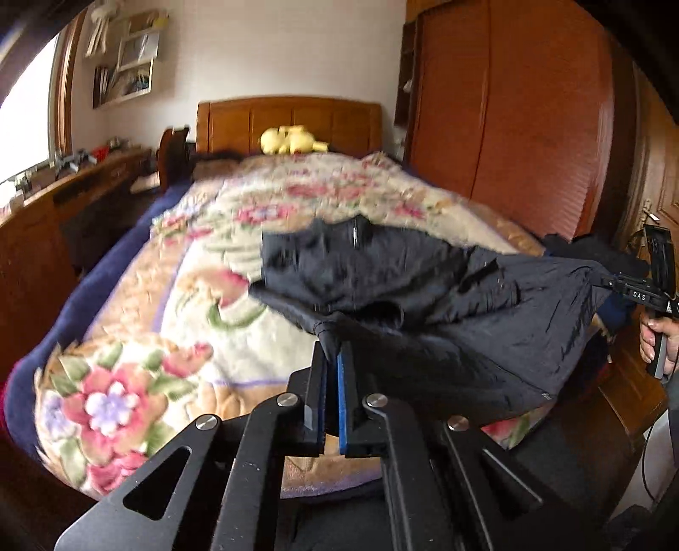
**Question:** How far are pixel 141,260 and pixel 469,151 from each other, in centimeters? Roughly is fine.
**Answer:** My estimate is 155 centimeters.

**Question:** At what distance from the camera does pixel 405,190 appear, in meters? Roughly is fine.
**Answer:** It's 1.17 meters away.

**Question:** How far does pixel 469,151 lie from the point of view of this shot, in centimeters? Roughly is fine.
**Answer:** About 116 centimeters.

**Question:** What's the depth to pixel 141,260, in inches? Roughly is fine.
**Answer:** Depth: 22 inches.

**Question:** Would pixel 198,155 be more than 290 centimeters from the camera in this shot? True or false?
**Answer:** false

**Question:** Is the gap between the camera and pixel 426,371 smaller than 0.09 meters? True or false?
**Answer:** false

